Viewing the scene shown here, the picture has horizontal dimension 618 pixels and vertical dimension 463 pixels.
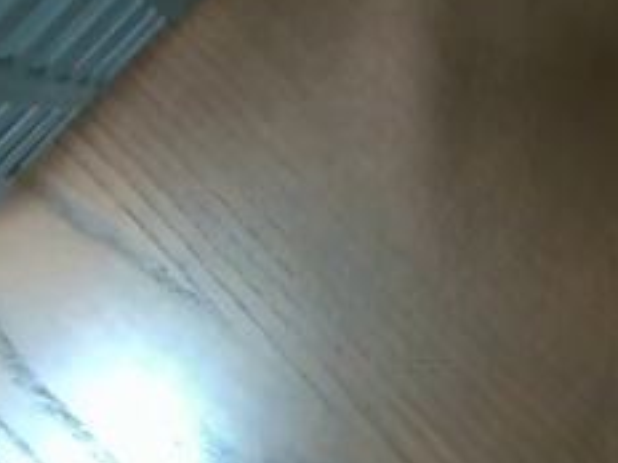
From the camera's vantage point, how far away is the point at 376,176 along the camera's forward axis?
1.002 ft

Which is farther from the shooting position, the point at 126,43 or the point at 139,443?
the point at 139,443

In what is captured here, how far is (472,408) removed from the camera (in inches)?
12.12

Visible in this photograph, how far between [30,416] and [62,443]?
1.5cm

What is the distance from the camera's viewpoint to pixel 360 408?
1.014 feet

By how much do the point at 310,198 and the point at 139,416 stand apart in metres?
0.10

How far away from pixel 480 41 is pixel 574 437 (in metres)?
0.15

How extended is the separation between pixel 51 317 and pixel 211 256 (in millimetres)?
61

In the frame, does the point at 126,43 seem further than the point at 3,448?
No

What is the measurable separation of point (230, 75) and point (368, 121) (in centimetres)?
5.0

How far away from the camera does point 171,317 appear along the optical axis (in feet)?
1.02

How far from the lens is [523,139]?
0.30 metres

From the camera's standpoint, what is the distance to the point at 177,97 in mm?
307

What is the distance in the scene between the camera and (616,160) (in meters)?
0.30

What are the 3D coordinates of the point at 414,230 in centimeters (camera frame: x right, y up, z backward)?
(3.8, 0.0, -30.6)

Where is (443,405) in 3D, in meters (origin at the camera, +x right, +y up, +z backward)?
(0.049, -0.064, -0.308)

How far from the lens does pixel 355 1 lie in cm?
30.3

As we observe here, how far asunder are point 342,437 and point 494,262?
8.4 centimetres

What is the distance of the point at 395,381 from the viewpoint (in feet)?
1.01

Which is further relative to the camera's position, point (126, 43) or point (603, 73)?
point (603, 73)

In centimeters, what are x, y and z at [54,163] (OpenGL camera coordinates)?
(-8.7, 2.2, -30.9)
